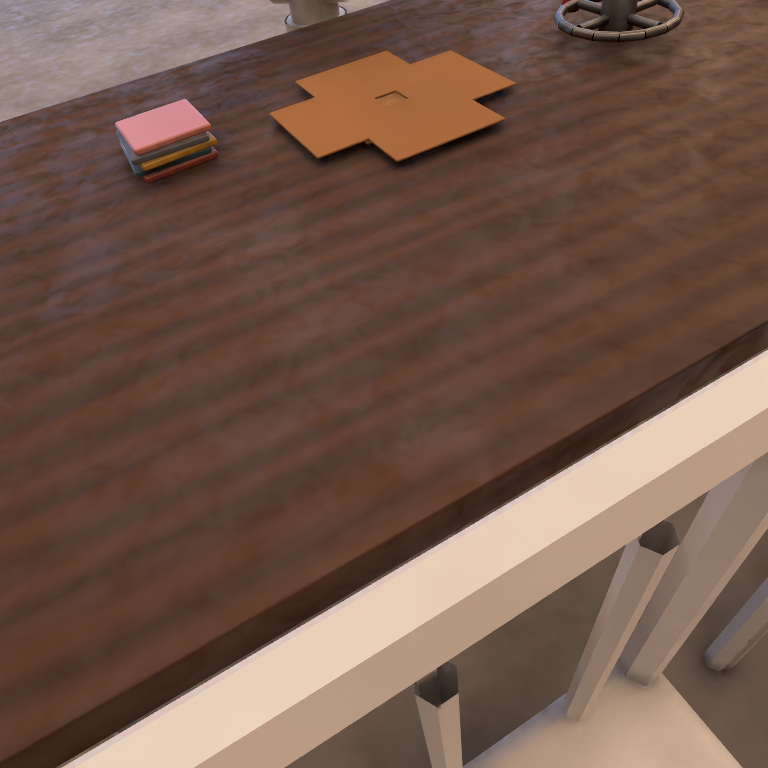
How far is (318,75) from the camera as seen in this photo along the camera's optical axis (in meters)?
0.823

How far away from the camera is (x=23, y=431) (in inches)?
18.32

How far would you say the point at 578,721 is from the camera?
534 mm

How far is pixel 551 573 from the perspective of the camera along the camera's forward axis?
0.688ft

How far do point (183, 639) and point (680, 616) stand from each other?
347mm

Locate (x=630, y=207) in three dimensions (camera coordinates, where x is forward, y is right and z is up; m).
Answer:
(0.572, 0.229, 0.164)

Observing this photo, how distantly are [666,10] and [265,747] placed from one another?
3.395ft

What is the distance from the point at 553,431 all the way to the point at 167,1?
4.217 metres

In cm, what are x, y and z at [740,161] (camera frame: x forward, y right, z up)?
(60.3, 34.9, 21.8)

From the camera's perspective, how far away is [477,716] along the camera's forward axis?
3.178 feet

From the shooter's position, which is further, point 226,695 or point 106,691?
point 106,691

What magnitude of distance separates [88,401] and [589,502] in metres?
0.402

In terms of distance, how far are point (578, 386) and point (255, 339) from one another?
0.256m

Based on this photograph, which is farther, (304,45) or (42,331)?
(304,45)

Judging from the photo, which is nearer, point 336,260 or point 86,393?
point 86,393

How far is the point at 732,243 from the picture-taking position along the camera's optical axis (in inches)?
20.57

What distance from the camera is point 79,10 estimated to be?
372.6 cm

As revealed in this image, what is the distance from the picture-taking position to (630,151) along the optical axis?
0.636 meters

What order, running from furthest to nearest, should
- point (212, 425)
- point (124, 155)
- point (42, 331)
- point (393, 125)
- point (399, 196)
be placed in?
point (124, 155) > point (393, 125) > point (399, 196) > point (42, 331) > point (212, 425)

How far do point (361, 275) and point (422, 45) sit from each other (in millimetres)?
518

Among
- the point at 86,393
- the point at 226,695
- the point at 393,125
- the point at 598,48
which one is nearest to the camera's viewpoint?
the point at 226,695

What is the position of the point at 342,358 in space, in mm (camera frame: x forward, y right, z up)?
(481, -32, 20)

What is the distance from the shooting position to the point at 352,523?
384mm
